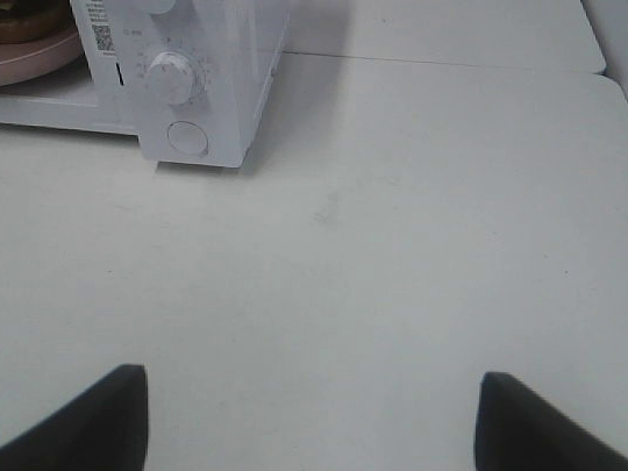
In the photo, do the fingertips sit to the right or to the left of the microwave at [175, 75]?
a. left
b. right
b. right
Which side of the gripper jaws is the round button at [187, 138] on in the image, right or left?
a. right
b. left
b. left
